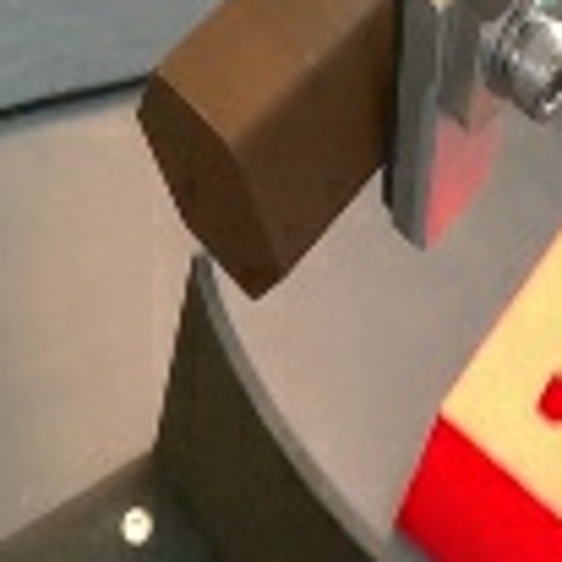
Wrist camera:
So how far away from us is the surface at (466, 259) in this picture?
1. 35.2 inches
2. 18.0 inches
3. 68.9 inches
2
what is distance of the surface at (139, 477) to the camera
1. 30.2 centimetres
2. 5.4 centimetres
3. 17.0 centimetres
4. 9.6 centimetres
1
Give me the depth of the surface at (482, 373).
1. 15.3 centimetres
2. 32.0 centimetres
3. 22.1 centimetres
2
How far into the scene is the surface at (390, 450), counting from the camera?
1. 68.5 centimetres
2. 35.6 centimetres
2
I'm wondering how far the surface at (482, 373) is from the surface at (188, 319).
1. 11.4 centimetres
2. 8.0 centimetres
1
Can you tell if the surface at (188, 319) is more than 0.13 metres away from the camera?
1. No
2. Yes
2
